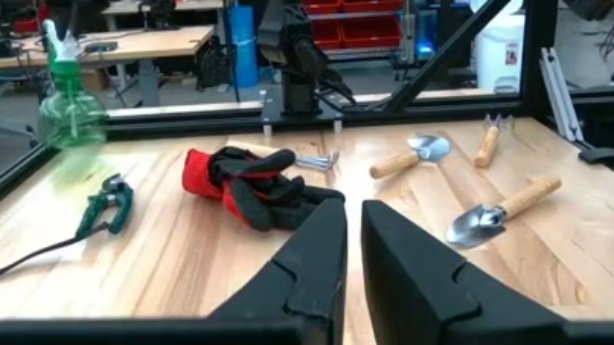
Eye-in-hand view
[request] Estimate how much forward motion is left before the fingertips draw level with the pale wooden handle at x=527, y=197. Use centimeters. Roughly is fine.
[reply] Approximately 34 cm.
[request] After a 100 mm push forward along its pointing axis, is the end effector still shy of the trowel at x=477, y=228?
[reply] Yes.
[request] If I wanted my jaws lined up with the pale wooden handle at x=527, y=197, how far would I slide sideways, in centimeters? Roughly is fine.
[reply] Right by 20 cm.
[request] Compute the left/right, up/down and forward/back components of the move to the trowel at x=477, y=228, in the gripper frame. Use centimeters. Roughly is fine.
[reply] Right by 14 cm; down by 17 cm; forward by 30 cm.
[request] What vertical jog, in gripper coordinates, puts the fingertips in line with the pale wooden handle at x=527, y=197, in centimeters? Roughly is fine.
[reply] Down by 16 cm.
